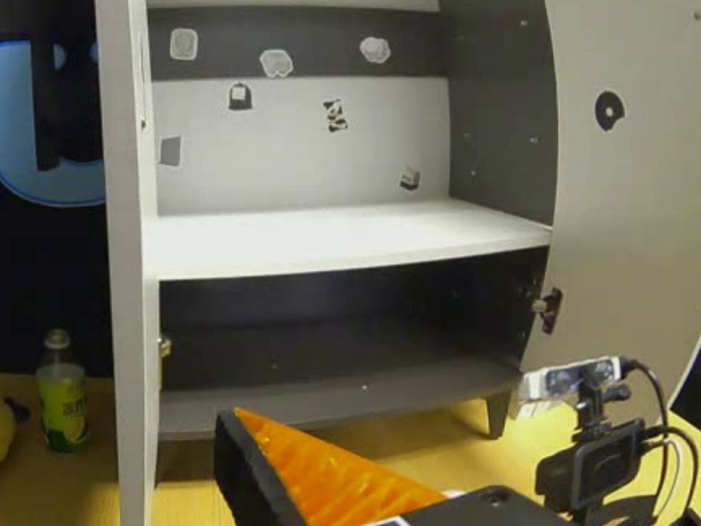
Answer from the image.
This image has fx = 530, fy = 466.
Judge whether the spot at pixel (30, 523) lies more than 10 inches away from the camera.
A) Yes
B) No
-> A
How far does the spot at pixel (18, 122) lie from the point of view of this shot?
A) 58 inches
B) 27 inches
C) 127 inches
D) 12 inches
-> B
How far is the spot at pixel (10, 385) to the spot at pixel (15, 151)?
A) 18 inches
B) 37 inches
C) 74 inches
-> A
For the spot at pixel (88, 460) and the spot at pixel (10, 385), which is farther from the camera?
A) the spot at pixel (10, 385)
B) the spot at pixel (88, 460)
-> A
